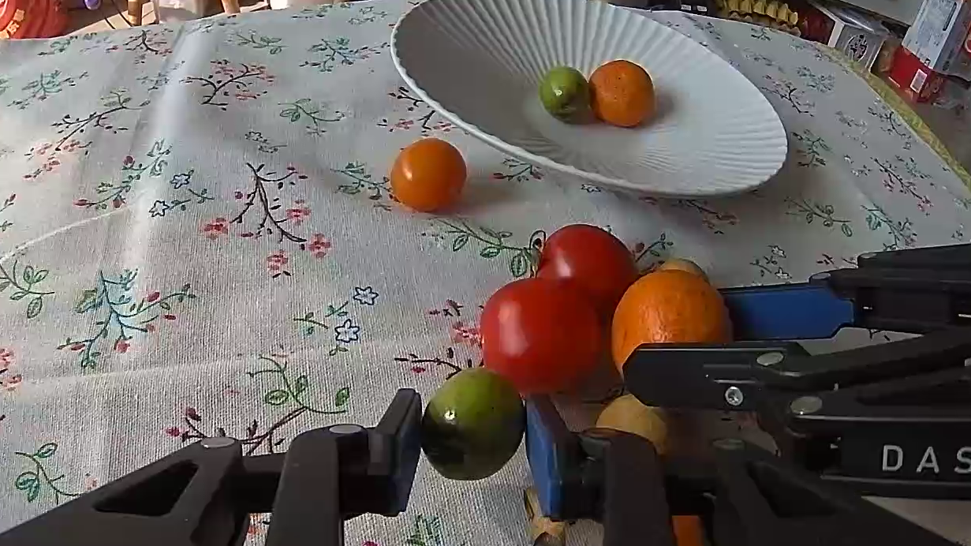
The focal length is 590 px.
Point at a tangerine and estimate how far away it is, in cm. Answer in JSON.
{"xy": [622, 95], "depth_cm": 28.9}
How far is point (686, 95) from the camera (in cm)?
31.7
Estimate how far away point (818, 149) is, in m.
0.331
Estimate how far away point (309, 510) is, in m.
0.075
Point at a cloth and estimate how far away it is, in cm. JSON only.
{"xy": [136, 244], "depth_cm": 21.2}
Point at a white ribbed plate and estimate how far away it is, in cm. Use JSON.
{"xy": [473, 52], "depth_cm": 30.5}
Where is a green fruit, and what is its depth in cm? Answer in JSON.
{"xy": [473, 419], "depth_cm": 13.9}
